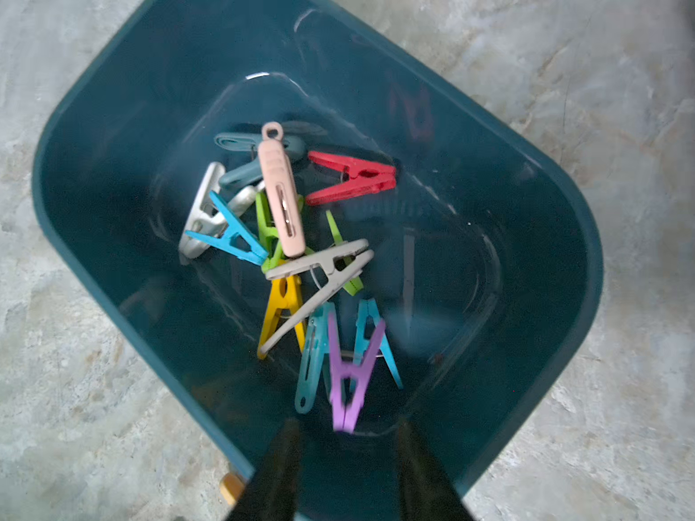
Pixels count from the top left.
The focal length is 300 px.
Hit the storage box at (100, 153) from its left side, as seen in the image: would it move toward the picture's middle? Return JSON.

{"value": "yes"}

Using screen coordinates where y increases downward, is the dy needed to move a cursor from the dozen clothespins at (279, 199) to the purple clothespin at (349, 371) negative or positive? Return JSON.

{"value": "positive"}

